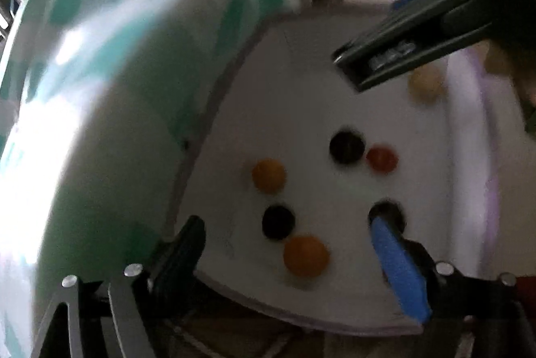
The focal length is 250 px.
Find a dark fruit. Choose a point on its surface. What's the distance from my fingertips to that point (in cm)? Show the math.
Where the fingertips would meet: pixel (289, 218), depth: about 13.1 cm
Dark fruit: pixel (278, 222), depth: about 25.7 cm
Ahead = object depth - fingertip depth = 25.7 - 13.1 = 12.6 cm
Right of the fingertips: about -1.2 cm
Down from the fingertips: about 3.8 cm
Straight-line distance = sqrt(ahead^2 + right^2 + down^2) = sqrt(12.6^2 + (-1.2)^2 + 3.8^2) = 13.2 cm
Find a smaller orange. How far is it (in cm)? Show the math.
Pixel: (268, 174)
Edges: (268, 158), (268, 194)
Span in pixels = 194 - 158 = 36 px
Physical span: about 4.3 cm
Depth = focal length * physical span / span in pixels = 250 * 4.3 / 36 = 29.9 cm
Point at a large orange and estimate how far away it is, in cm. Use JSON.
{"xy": [305, 256], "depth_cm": 22.4}
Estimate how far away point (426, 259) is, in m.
0.071
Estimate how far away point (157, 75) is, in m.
0.120
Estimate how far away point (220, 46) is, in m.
0.224
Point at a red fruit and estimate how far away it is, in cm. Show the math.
Pixel: (381, 159)
Edges: (370, 147), (393, 170)
Span in pixels = sqrt((393 - 370)^2 + (170 - 147)^2) = 33 px
Physical span: about 3.6 cm
Depth = focal length * physical span / span in pixels = 250 * 3.6 / 33 = 27.3 cm
